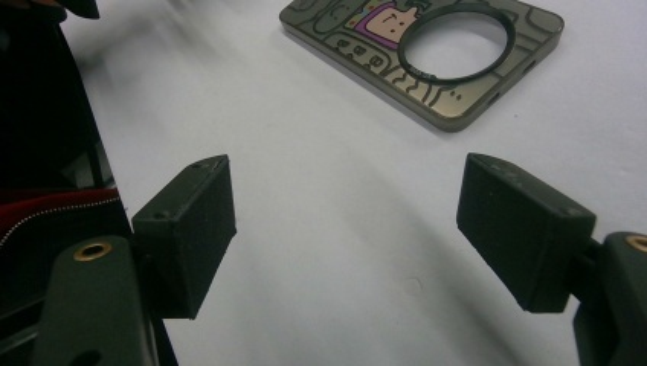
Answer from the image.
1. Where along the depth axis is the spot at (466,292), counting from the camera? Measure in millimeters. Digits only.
123
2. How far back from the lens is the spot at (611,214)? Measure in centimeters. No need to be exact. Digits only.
12
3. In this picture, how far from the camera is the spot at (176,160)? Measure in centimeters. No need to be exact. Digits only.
22
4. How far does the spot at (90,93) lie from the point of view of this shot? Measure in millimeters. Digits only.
308
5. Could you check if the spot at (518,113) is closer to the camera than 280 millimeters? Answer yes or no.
yes
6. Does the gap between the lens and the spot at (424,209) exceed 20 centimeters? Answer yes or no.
no
